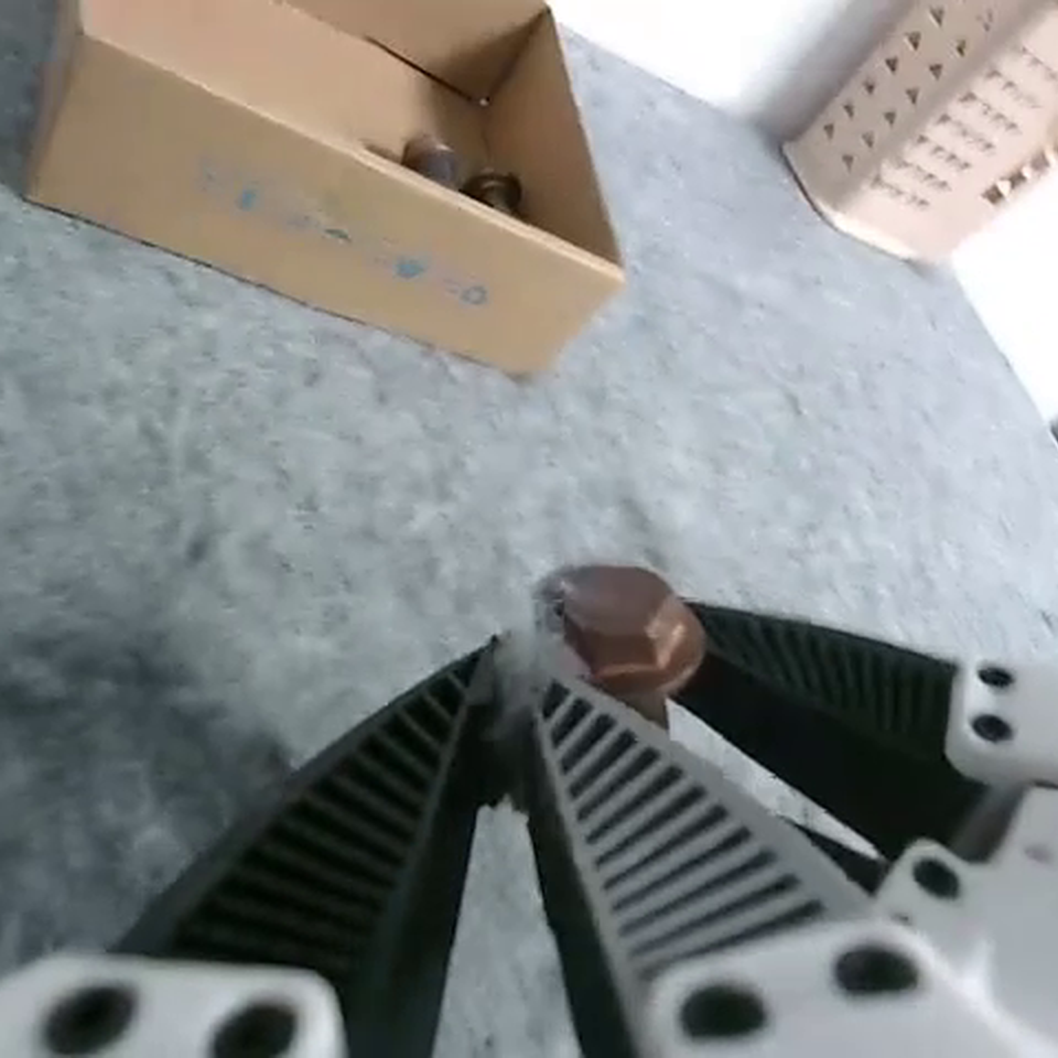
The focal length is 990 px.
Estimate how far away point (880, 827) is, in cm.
15.2
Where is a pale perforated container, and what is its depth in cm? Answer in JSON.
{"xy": [959, 100], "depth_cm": 55.0}
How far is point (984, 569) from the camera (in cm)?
46.2
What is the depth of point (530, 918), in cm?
22.0
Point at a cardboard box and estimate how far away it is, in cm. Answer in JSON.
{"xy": [281, 195], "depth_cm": 24.9}
